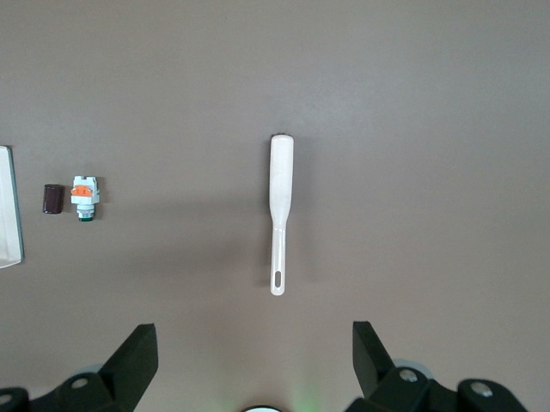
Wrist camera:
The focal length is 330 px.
Which horizontal and vertical shift centers the end effector on the brush at (280, 202)?
A) right by 21 millimetres and up by 20 millimetres
B) left by 21 millimetres and up by 20 millimetres

A)

